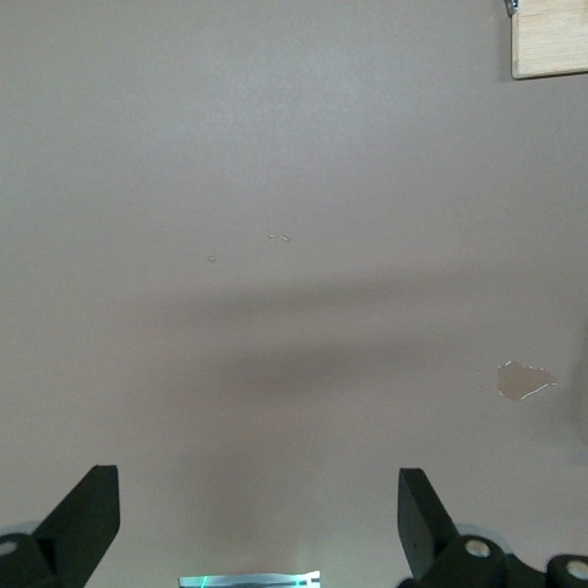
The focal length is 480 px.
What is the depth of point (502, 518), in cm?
61.5
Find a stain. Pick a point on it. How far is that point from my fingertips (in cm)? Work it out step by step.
Where the fingertips would meet: pixel (260, 478), depth ≈ 16.4 cm
Stain: pixel (522, 380), depth ≈ 56.9 cm
Forward = object depth - fingertip depth = 56.9 - 16.4 = 40.5 cm
Right of the fingertips ≈ 29.0 cm
Down from the fingertips ≈ 3.5 cm
Total distance = √(forward² + right² + down²) = √(40.5² + 29.0² + 3.5²) = 49.9 cm
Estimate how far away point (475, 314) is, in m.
0.551
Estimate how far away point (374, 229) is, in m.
0.531
